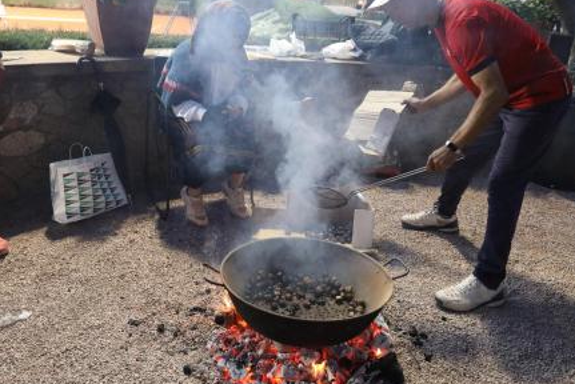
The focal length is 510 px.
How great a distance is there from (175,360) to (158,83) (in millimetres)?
2436

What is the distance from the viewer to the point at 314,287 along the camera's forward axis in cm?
285

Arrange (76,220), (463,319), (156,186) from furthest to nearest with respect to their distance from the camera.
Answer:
(156,186)
(76,220)
(463,319)

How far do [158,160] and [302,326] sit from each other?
9.86 feet

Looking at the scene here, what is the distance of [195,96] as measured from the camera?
3.87 metres

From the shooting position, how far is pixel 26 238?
370 centimetres

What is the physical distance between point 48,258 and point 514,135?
10.1 ft

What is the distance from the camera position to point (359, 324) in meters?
2.29

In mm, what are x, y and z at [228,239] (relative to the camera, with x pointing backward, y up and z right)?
(-3945, -362, -453)

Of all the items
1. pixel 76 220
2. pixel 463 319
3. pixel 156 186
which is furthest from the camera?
pixel 156 186

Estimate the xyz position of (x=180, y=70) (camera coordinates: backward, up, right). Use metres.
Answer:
(-3.84, 0.94, -0.82)

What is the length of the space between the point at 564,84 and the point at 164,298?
8.79 ft

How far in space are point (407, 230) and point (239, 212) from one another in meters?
1.43

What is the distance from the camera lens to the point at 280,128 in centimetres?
506

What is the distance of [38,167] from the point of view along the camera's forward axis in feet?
13.7

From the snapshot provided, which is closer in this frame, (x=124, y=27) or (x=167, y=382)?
(x=167, y=382)

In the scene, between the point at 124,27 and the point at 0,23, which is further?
the point at 0,23

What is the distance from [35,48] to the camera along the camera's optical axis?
16.7 feet

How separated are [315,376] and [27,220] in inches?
105

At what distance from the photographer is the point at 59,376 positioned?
249cm

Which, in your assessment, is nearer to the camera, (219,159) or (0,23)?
(219,159)

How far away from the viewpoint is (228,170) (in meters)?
4.11

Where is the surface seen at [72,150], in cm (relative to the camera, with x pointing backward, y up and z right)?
(-428, 36, -181)
